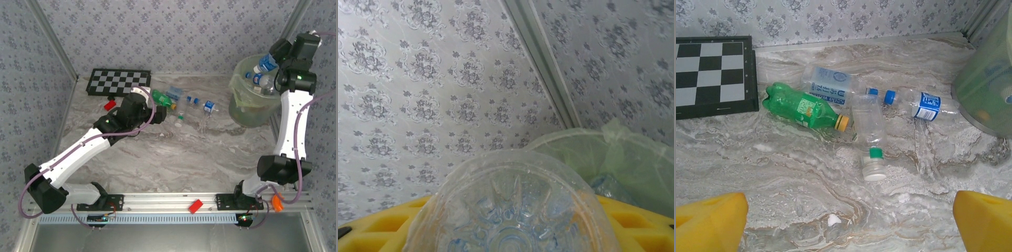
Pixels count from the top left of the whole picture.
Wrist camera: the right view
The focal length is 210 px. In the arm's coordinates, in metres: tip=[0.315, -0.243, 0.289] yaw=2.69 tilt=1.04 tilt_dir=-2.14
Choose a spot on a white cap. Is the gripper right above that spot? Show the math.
White cap: at (874, 174)
Where the gripper would land: (816, 244)
Offset right in the image ≈ 0.084 m
Offset up in the image ≈ 0.101 m
Image right, in the arm's axes = (cos(yaw), sin(yaw)) = (cos(2.69), sin(2.69)) = (-0.900, 0.436)
Image up, in the arm's axes = (-sin(yaw), cos(yaw)) = (-0.436, -0.900)
Move = offset right × image right + offset up × image up = 0.084 × (-0.900, 0.436) + 0.101 × (-0.436, -0.900) = (-0.120, -0.054) m
New position = tip + move = (0.315, -0.243) + (-0.120, -0.054) = (0.195, -0.297) m
Length of the move = √((-0.120)² + (-0.054)²) = 0.132 m
Lined up (within 0.02 m)? 0.132 ≥ 0.02, so no
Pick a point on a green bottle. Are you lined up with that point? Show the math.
Green bottle: at (799, 106)
Where the gripper would land: (816, 244)
Offset right in the image ≈ -0.052 m
Offset up in the image ≈ 0.209 m
Image right, in the arm's axes = (cos(yaw), sin(yaw)) = (cos(2.69), sin(2.69)) = (-0.900, 0.436)
Image up, in the arm's axes = (-sin(yaw), cos(yaw)) = (-0.436, -0.900)
Move = offset right × image right + offset up × image up = -0.052 × (-0.900, 0.436) + 0.209 × (-0.436, -0.900) = (-0.044, -0.211) m
New position = tip + move = (0.315, -0.243) + (-0.044, -0.211) = (0.271, -0.454) m
Length of the move = √((-0.044)² + (-0.211)²) = 0.216 m
Lined up (within 0.02 m)? 0.216 ≥ 0.02, so no
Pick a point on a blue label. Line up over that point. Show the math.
Blue label: at (928, 105)
Where the gripper would land: (816, 244)
Offset right in the image ≈ 0.205 m
Offset up in the image ≈ 0.251 m
Image right, in the arm's axes = (cos(yaw), sin(yaw)) = (cos(2.69), sin(2.69)) = (-0.900, 0.436)
Image up, in the arm's axes = (-sin(yaw), cos(yaw)) = (-0.436, -0.900)
Move = offset right × image right + offset up × image up = 0.205 × (-0.900, 0.436) + 0.251 × (-0.436, -0.900) = (-0.294, -0.137) m
New position = tip + move = (0.315, -0.243) + (-0.294, -0.137) = (0.021, -0.380) m
Length of the move = √((-0.294)² + (-0.137)²) = 0.324 m
Lined up to begin with (within 0.02 m)? 0.324 ≥ 0.02, so no
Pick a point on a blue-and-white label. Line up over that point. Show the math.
Blue-and-white label: at (831, 86)
Where the gripper would land: (816, 244)
Offset right in the image ≈ 0.002 m
Offset up in the image ≈ 0.269 m
Image right, in the arm's axes = (cos(yaw), sin(yaw)) = (cos(2.69), sin(2.69)) = (-0.900, 0.436)
Image up, in the arm's axes = (-sin(yaw), cos(yaw)) = (-0.436, -0.900)
Move = offset right × image right + offset up × image up = 0.002 × (-0.900, 0.436) + 0.269 × (-0.436, -0.900) = (-0.119, -0.241) m
New position = tip + move = (0.315, -0.243) + (-0.119, -0.241) = (0.196, -0.484) m
Length of the move = √((-0.119)² + (-0.241)²) = 0.269 m
Lined up to begin with (within 0.02 m)? 0.269 ≥ 0.02, so no
